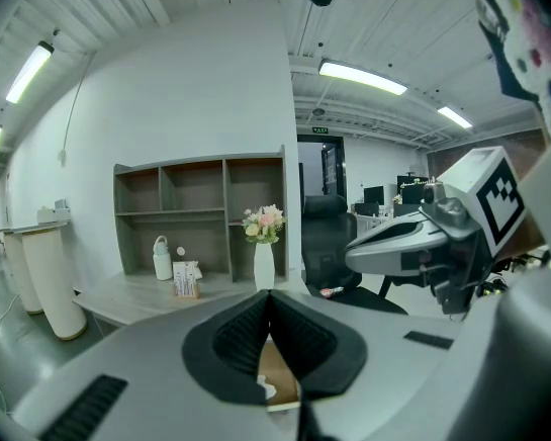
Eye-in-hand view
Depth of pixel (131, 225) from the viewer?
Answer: about 0.66 metres
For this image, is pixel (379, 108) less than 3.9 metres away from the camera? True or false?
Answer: true
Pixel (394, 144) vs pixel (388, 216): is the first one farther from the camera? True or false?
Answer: true
